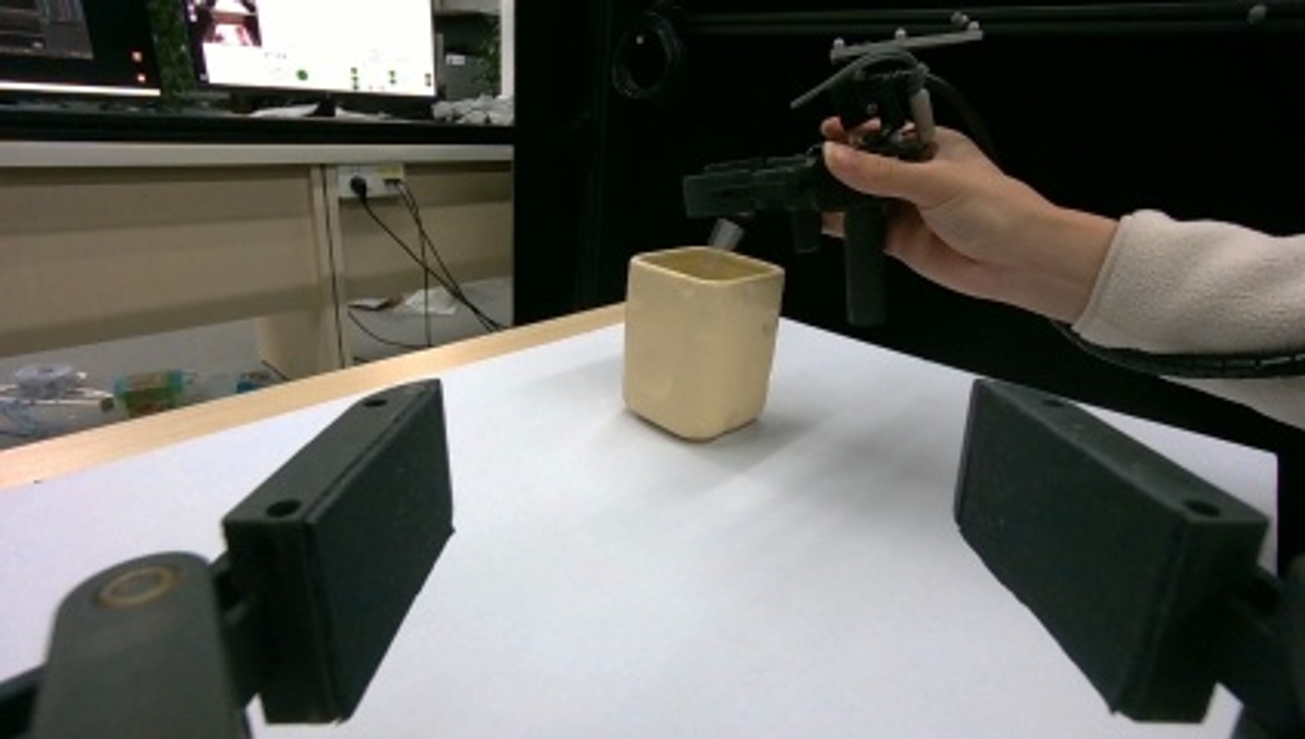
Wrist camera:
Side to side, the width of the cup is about 9.7 cm.
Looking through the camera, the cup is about 39.6 cm away.
